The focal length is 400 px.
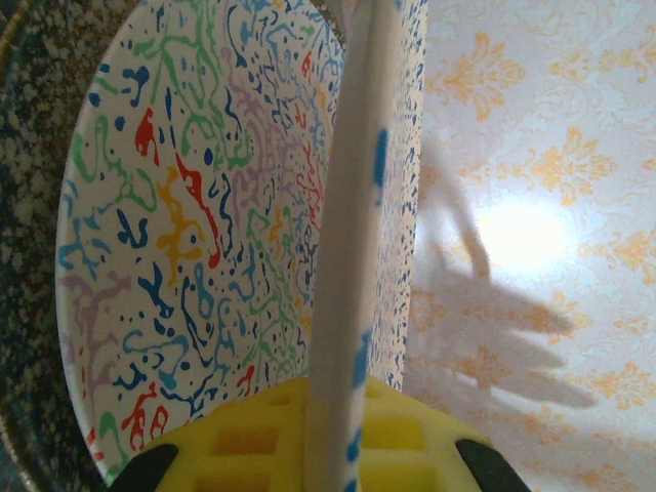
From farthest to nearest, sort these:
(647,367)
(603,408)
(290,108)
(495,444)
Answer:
(495,444)
(603,408)
(647,367)
(290,108)

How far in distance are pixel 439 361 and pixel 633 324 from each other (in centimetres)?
17.7

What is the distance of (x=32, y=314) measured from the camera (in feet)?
0.299

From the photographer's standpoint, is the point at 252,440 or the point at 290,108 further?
the point at 290,108

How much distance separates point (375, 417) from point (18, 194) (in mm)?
87

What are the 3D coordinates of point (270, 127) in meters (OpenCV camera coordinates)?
(-0.024, -0.055, 0.184)

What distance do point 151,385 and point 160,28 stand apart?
0.113 metres

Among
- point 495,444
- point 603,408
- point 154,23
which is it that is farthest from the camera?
point 495,444

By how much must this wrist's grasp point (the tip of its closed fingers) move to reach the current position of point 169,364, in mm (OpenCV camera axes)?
(-51, 4, 37)

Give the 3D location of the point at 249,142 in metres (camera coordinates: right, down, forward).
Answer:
(-0.031, -0.044, 0.170)

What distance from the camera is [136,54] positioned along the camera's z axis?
11.9 centimetres

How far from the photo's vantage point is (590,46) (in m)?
0.260

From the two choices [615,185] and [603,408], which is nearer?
[615,185]

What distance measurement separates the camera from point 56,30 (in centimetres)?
9.4

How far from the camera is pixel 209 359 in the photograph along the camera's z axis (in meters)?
0.149

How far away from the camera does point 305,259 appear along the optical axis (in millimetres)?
216

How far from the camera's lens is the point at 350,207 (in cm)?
6.7

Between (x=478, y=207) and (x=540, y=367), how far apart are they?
18.0 cm

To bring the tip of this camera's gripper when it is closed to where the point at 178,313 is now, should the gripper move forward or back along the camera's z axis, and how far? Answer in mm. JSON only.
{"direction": "forward", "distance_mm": 41}

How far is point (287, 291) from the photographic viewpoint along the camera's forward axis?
0.200 meters

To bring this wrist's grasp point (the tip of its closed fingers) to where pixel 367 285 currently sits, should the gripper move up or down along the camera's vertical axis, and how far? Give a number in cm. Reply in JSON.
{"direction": "up", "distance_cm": 2.8}

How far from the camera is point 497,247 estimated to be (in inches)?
13.74

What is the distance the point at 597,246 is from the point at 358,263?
330 mm

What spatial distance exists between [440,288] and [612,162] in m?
0.172

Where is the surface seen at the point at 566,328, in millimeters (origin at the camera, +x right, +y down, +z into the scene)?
(221, 74, 362)

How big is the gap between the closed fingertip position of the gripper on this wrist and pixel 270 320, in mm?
96

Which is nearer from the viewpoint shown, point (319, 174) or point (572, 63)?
point (319, 174)
